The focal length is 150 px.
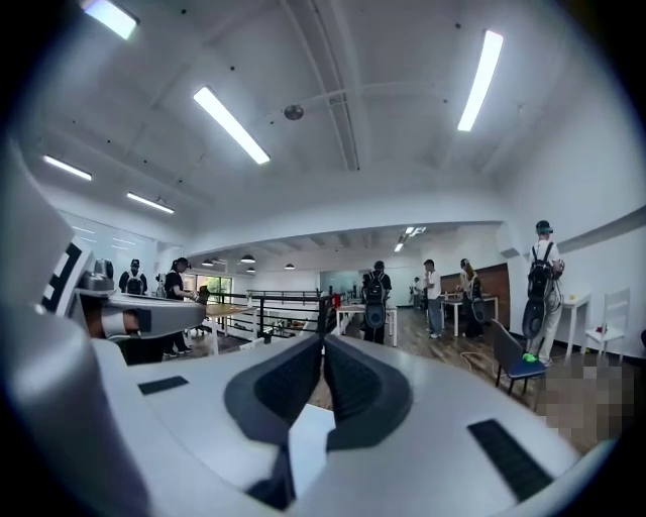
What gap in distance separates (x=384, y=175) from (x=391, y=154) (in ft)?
1.438

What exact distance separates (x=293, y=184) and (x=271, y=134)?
1.215m

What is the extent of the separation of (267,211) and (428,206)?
3337 millimetres

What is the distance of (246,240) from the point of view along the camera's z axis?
3.375 meters

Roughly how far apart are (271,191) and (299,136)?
60.19 inches

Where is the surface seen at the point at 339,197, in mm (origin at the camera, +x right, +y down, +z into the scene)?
(291, -1220, 2880)

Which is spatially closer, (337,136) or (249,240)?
(337,136)

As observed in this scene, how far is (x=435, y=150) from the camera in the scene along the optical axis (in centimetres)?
218.9

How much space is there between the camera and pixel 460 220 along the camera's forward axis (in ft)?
6.981

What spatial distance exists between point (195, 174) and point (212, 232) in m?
1.716

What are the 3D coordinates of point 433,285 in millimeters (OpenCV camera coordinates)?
(2507, 609, 3052)

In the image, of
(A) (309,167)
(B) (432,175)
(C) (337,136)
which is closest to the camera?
(C) (337,136)

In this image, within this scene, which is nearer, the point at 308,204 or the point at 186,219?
the point at 308,204

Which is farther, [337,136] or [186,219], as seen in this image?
[186,219]

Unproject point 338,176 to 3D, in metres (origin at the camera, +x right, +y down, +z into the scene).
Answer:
(0.288, -1.746, 2.966)

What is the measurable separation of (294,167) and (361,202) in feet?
5.533

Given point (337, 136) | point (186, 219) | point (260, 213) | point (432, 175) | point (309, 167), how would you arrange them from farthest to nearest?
point (186, 219)
point (260, 213)
point (309, 167)
point (432, 175)
point (337, 136)

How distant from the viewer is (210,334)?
3.097 m

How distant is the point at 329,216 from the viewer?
2.863 m

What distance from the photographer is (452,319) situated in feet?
12.977

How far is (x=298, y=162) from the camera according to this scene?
9.370 ft

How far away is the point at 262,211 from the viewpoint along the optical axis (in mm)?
3372

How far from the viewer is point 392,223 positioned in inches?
98.18
